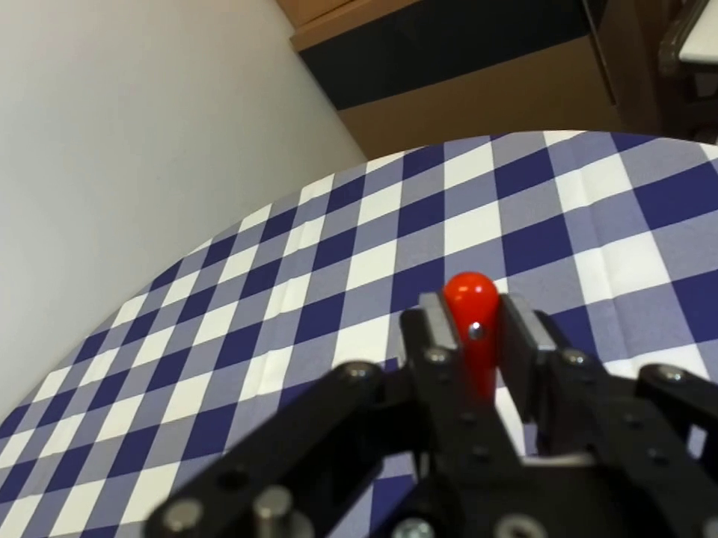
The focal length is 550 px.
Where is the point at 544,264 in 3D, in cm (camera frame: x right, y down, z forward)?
(11.5, -0.3, 33.7)

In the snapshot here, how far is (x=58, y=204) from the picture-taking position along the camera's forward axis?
76.1cm

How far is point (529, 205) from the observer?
383 millimetres

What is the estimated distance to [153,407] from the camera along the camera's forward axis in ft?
1.572

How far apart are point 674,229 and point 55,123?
0.772 m

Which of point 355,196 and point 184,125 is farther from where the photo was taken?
point 184,125

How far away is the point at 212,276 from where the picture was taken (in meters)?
0.591

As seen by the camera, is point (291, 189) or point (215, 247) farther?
point (291, 189)

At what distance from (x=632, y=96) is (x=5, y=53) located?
891 mm

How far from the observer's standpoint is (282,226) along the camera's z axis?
578 mm

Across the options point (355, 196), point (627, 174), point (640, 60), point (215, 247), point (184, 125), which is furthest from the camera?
point (184, 125)

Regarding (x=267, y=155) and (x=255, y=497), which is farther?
(x=267, y=155)

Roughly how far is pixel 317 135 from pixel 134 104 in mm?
400

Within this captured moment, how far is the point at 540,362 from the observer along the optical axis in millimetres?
130

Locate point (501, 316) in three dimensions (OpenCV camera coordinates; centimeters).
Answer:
(4.2, 1.4, 16.0)

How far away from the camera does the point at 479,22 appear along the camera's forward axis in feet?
2.939

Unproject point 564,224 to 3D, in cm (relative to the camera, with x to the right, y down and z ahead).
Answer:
(13.2, -2.9, 35.1)

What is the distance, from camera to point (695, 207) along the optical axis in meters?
0.303

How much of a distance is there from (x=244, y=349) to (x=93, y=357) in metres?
0.264

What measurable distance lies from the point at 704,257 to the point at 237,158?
84.2cm

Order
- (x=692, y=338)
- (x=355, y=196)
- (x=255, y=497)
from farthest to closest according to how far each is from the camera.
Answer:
1. (x=355, y=196)
2. (x=692, y=338)
3. (x=255, y=497)

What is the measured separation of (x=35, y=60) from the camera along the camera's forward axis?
750mm

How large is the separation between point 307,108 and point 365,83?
0.426 ft
